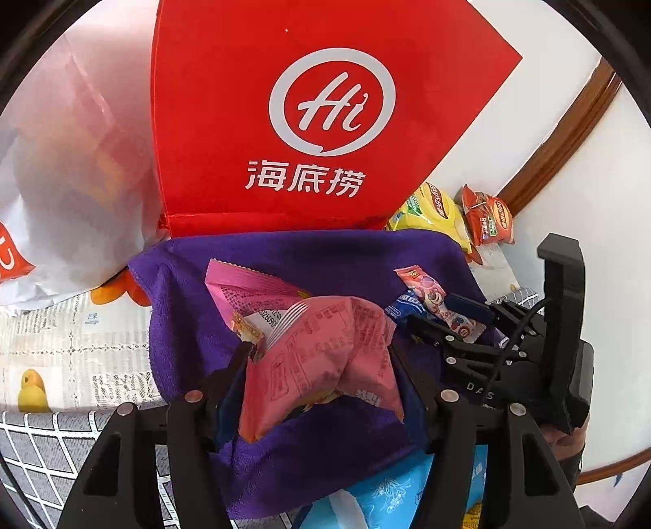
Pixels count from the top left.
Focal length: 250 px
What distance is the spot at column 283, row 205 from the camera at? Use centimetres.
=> 20.2 centimetres
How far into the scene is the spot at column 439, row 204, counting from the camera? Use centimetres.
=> 33.8 centimetres
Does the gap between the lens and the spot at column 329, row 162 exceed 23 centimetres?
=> No
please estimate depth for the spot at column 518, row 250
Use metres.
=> 0.509 metres
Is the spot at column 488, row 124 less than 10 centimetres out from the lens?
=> No
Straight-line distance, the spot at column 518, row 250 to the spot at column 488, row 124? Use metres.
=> 0.372 metres
